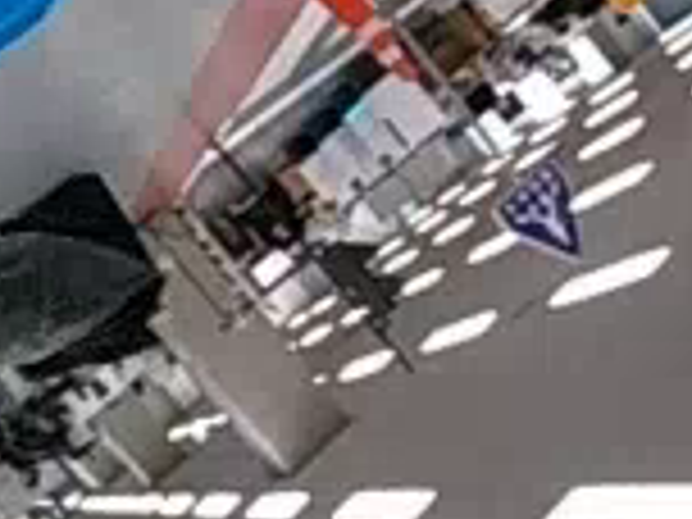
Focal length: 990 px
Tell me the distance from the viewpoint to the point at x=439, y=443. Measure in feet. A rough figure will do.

19

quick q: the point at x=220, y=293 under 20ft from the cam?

no

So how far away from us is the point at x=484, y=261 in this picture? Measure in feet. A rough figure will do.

28

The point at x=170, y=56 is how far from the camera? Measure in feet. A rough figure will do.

15

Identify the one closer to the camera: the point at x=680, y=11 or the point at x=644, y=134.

point at x=644, y=134

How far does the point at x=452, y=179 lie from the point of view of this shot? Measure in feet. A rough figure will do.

34

